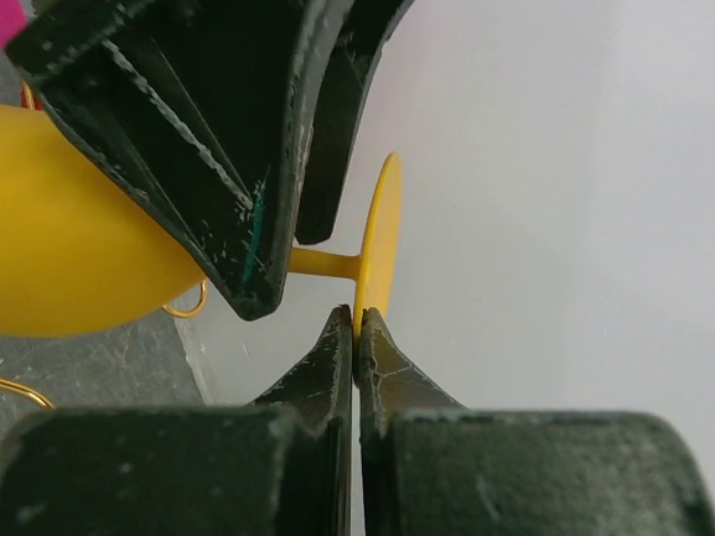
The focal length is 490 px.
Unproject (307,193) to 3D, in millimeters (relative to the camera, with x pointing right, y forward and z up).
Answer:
(-19, 187, 29)

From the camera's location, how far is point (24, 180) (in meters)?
0.14

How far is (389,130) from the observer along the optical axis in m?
0.54

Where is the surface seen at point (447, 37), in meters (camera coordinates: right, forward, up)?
(0.097, 0.513, 0.247)

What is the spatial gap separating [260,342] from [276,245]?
0.51m

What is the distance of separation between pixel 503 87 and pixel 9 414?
576mm

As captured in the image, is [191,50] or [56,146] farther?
[56,146]

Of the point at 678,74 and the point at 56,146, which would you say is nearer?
the point at 56,146

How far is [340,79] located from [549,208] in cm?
36.2

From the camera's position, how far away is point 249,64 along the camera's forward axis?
0.11m

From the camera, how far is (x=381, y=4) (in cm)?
15.5

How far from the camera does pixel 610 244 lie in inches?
17.77

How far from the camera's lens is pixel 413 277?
533 millimetres

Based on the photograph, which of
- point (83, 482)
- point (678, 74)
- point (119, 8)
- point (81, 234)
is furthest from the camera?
point (678, 74)

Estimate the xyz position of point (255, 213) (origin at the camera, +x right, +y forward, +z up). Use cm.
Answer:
(-2.7, 12.7, 1.4)

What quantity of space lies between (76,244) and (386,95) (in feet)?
1.49

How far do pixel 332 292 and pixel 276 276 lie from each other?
0.44 meters

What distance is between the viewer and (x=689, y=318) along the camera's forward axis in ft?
1.41

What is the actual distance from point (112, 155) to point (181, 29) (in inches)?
1.40

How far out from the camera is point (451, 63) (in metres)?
0.51

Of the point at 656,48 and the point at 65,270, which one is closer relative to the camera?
the point at 65,270

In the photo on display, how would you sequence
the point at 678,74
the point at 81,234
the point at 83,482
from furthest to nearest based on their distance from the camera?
the point at 678,74 > the point at 81,234 > the point at 83,482

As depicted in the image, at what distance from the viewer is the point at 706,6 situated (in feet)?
1.35
